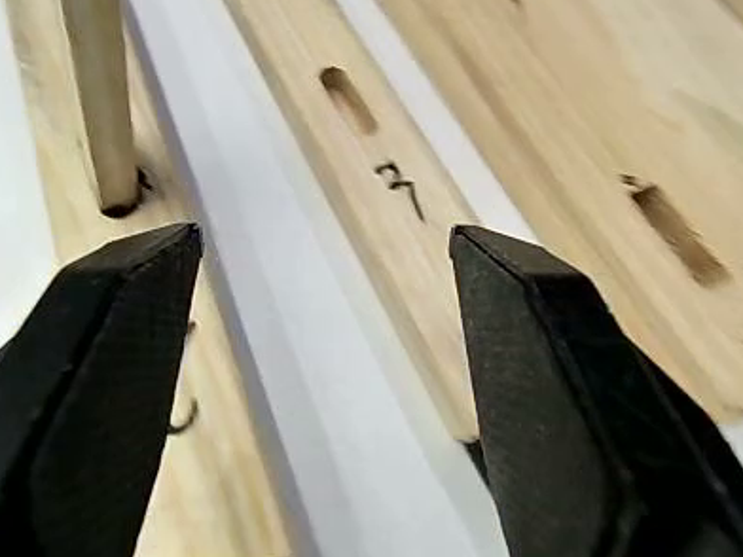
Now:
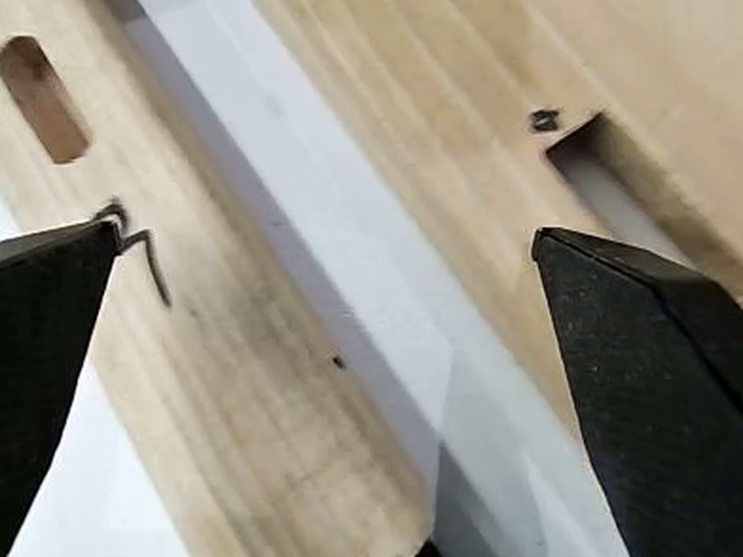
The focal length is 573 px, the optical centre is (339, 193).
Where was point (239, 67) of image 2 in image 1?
[433, 128]
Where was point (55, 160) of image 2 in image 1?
[355, 133]
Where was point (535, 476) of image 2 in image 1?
hidden
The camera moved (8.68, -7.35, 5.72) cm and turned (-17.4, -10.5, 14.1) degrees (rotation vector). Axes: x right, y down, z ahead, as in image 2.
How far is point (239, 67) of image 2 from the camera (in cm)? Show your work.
Match in image 1: (433, 128)
Lens distortion: small
Without the rotation = (433, 128) rotated by (17.4, 10.5, -14.1) degrees = (515, -107)
Parallax in x = 515 − 239 = 276 px
Pixels from centre = 515 − 339 = 176 px
Depth = (focal length × move right − pixels from centre × move ahead) ÷ parallax = (573 × 8.68 − 176 × 5.72) ÷ 276 = (4973.64 − 1006.72) ÷ 276 = 3966.92 ÷ 276 = 14.4 cm
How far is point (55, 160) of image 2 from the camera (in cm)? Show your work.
Match in image 1: (355, 133)
Lens distortion: small
Without the rotation = (355, 133) rotated by (17.4, 10.5, -14.1) degrees = (428, -73)
Parallax in x = 428 − 55 = 373 px
Pixels from centre = 428 − 339 = 89 px
Depth = (focal length × move right − pixels from centre × move ahead) ÷ parallax = (573 × 8.68 − 89 × 5.72) ÷ 373 = (4973.64 − 509.08) ÷ 373 = 4464.56 ÷ 373 = 12.0 cm
